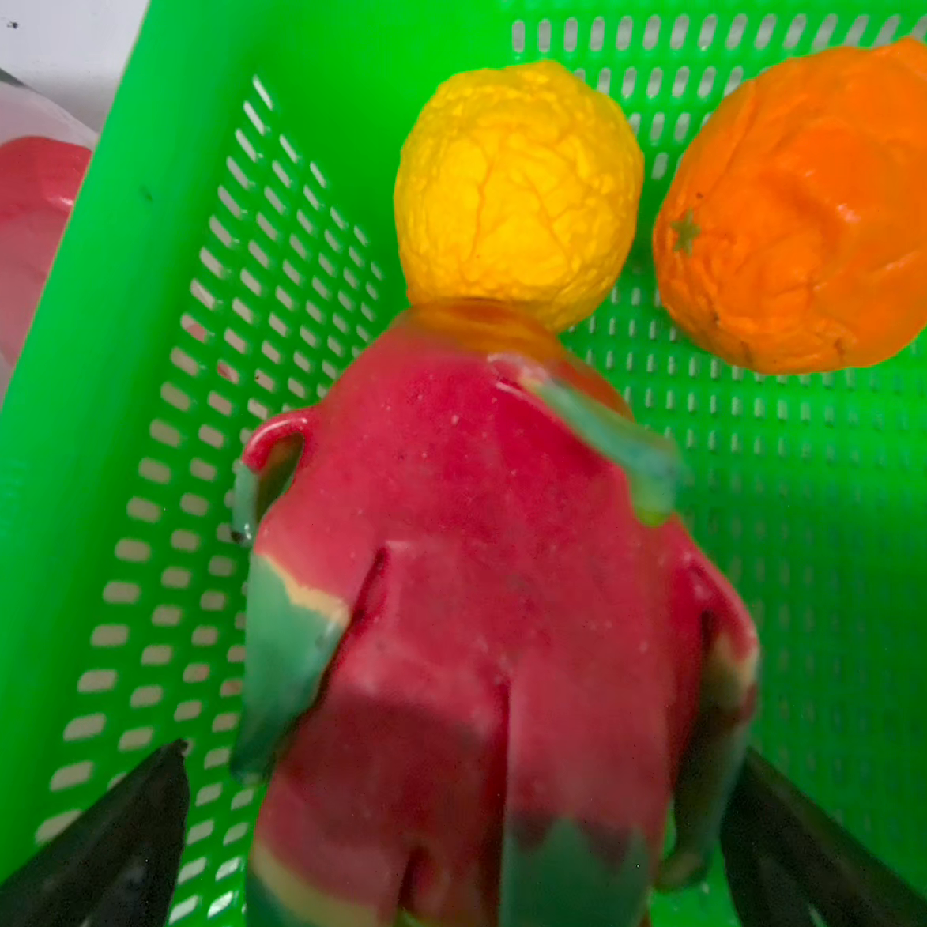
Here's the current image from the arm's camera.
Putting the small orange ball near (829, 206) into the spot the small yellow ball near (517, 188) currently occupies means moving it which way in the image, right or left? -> Left.
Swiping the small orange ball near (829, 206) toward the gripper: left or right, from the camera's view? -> Left.
